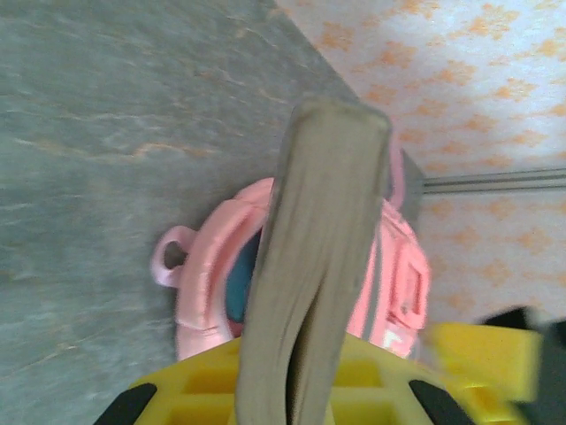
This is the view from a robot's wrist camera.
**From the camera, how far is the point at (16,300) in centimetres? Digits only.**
26.0

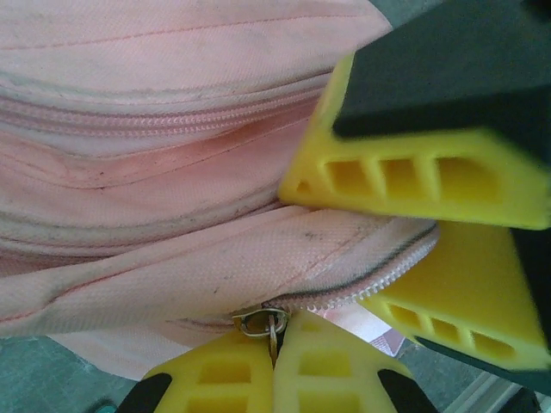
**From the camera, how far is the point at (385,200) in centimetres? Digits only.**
6.7

